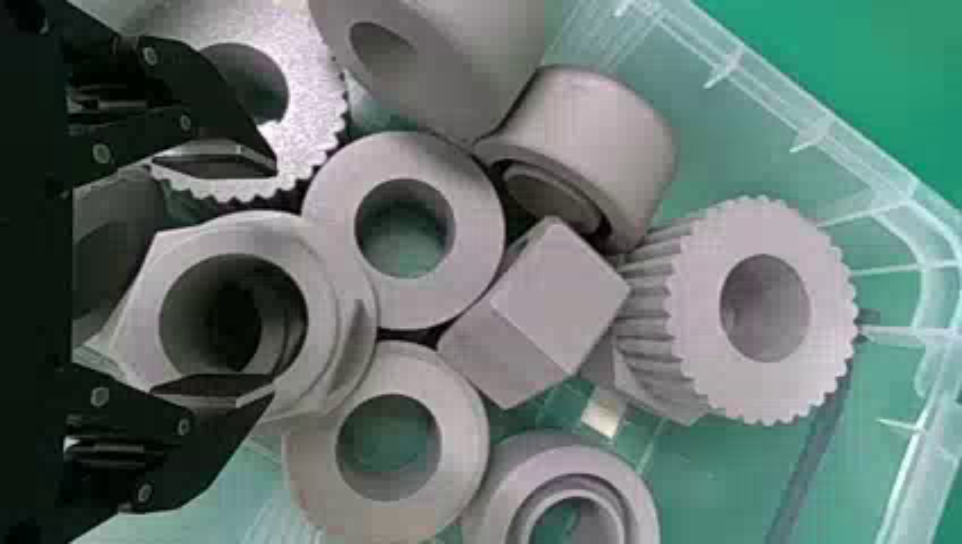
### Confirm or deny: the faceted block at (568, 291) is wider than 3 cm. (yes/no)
yes

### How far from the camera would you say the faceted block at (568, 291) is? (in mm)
217 mm

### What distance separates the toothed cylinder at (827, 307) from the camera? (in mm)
231 mm

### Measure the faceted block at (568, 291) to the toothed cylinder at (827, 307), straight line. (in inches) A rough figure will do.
5 in

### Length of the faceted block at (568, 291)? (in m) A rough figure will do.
0.08 m

